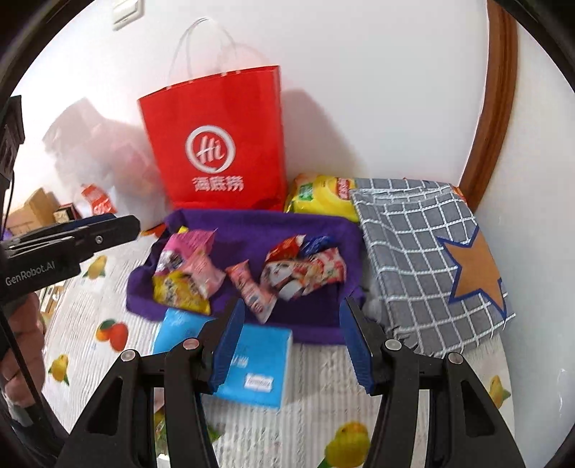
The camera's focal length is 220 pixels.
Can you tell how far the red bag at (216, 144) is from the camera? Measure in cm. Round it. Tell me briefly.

That's 30 cm.

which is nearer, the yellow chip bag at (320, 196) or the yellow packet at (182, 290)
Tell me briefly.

Pretty sure it's the yellow packet.

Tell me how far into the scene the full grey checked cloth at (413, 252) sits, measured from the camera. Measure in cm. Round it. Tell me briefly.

It's roughly 33 cm from the lens.

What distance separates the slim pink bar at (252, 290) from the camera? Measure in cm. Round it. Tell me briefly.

Depth: 28 cm.

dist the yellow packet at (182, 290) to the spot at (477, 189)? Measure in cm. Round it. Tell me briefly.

I'd say 66 cm.

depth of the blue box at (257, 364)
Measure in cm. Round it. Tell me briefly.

I'd estimate 19 cm.

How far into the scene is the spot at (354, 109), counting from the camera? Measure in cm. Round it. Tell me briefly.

36 cm or so.

